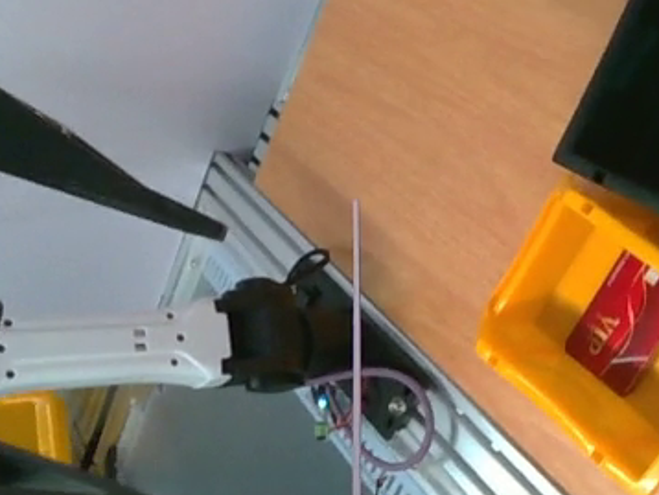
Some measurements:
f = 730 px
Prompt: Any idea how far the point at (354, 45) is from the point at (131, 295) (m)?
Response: 0.422

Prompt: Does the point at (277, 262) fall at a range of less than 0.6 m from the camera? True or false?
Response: false

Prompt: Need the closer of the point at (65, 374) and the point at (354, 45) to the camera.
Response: point at (65, 374)

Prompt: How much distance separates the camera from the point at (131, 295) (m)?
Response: 0.906

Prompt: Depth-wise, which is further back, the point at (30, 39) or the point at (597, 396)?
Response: point at (30, 39)

